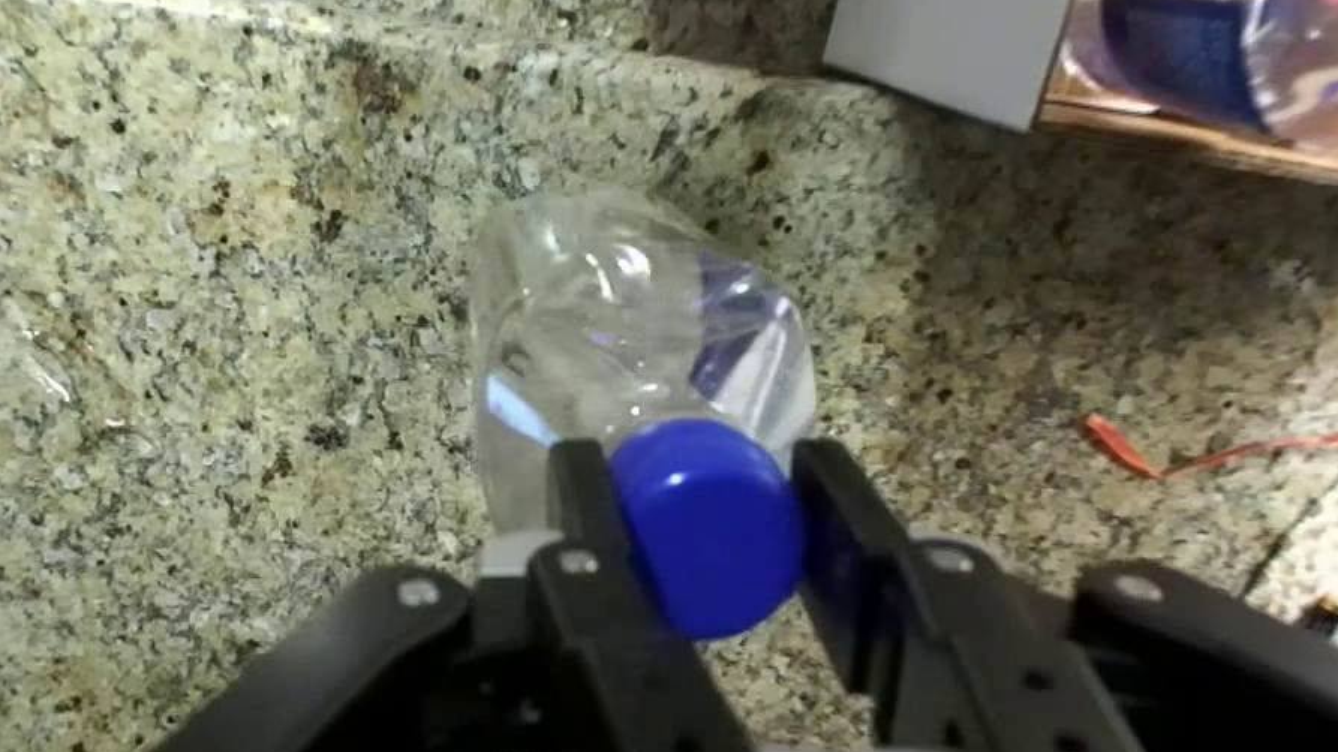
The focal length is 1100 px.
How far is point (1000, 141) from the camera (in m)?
0.476
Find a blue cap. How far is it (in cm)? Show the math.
Location: (712, 508)
Opposite edges: (687, 420), (742, 630)
Span in the image = sqrt((742 - 687)**2 + (630 - 420)**2) = 217 px
Physical span ~ 3.2 cm
Depth = focal length * physical span / span in the image = 1100 * 3.2 / 217 = 16.2 cm
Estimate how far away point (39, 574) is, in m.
0.556
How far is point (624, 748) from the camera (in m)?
0.090
